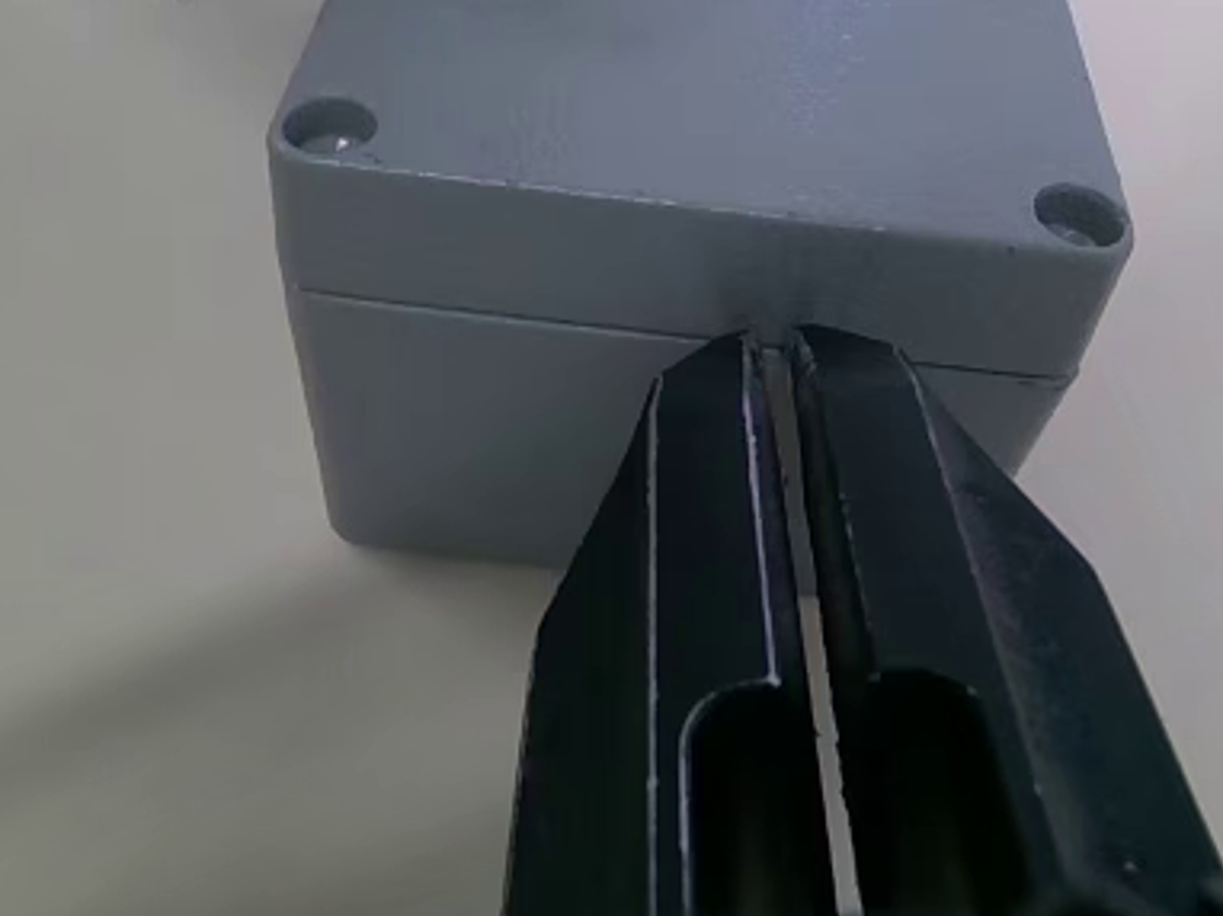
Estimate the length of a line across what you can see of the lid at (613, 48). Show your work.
Actual span ≈ 6.7 cm
Edges: (320, 12), (1095, 109)
Span in pixels = √((1095 − 320)² + (109 − 12)²) = 781 px
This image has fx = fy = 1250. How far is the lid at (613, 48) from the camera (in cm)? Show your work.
Distance = focal length × actual span ÷ span in pixels = 1250 × 6.7 ÷ 781 = 10.7 cm
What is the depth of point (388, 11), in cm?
10.4
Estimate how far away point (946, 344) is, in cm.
10.3
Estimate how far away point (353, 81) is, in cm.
9.8
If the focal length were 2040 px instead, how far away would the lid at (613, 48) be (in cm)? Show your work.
Distance = focal length × actual span ÷ span in pixels = 2040 × 6.7 ÷ 781 = 17.5 cm
